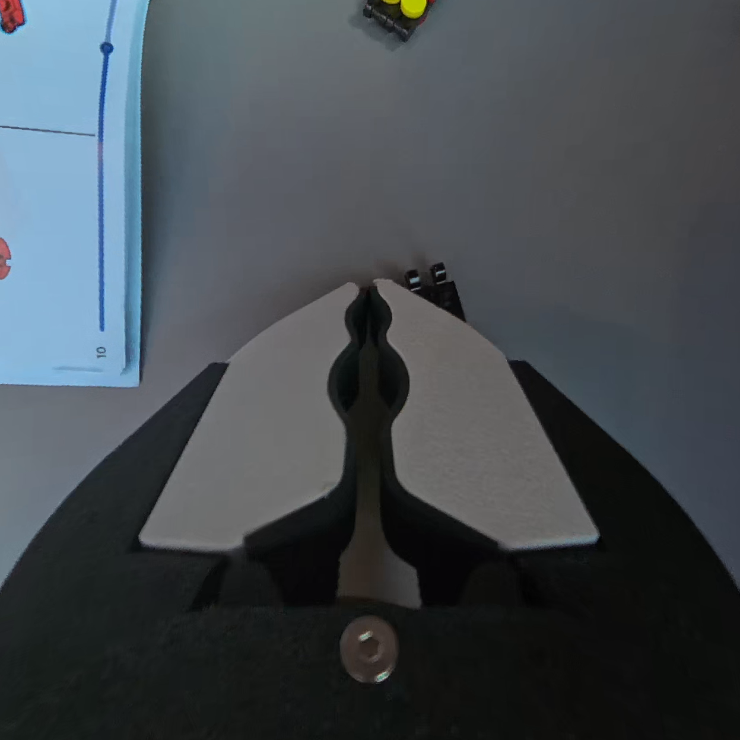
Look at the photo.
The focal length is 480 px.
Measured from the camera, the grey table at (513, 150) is 15 centimeters away.
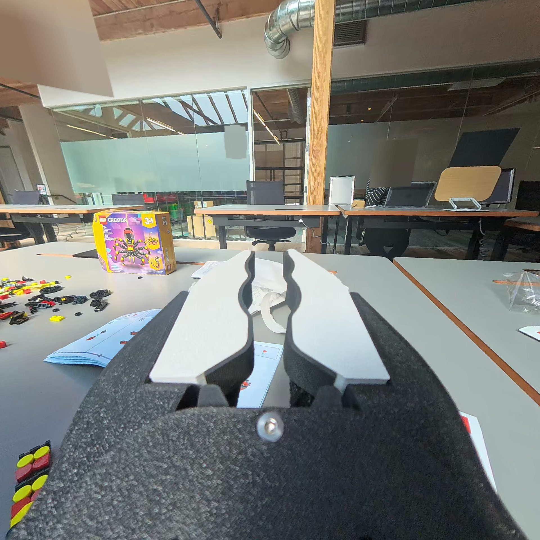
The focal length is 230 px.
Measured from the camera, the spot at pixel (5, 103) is 464 centimeters away.
